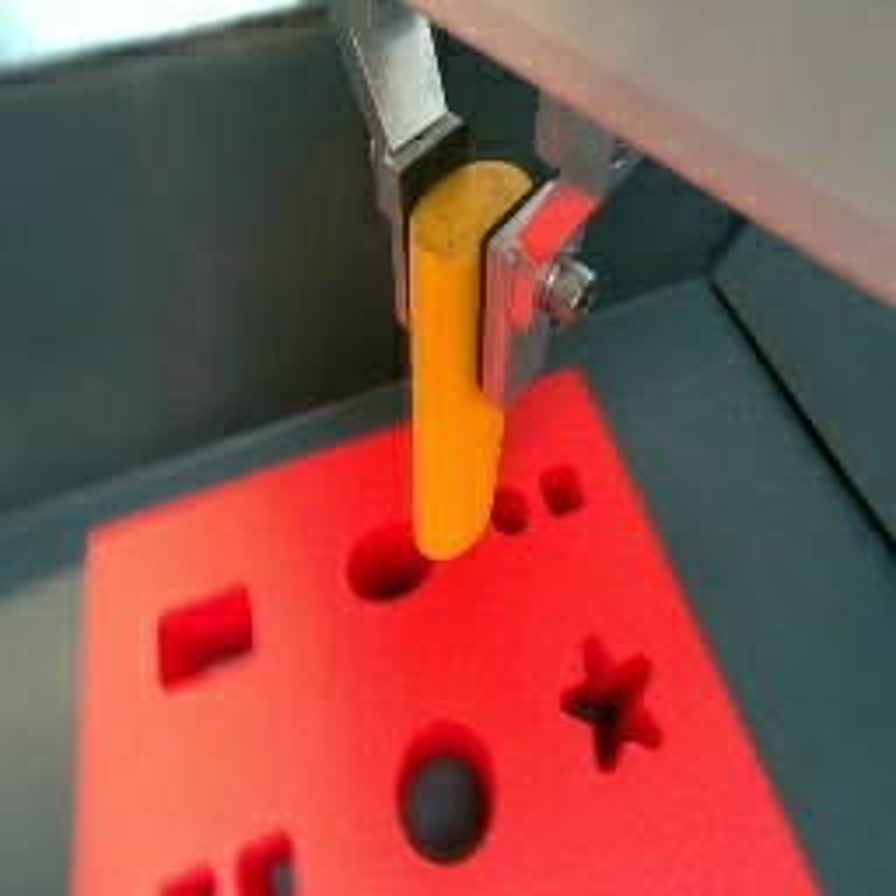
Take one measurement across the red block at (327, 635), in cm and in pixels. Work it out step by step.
Real size ≈ 23.9 cm
Edge pixels: (85, 635), (698, 635)
Size in the image = 698 - 85 = 613 px
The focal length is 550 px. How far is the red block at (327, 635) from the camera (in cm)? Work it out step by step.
Distance = focal length · real size / size in the image = 550 · 23.9 / 613 = 21.4 cm
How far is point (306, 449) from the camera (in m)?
0.307
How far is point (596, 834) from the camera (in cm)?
18.3
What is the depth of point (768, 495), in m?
0.300
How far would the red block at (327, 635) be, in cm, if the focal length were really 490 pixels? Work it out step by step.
Distance = focal length · real size / size in the image = 490 · 23.9 / 613 = 19.1 cm
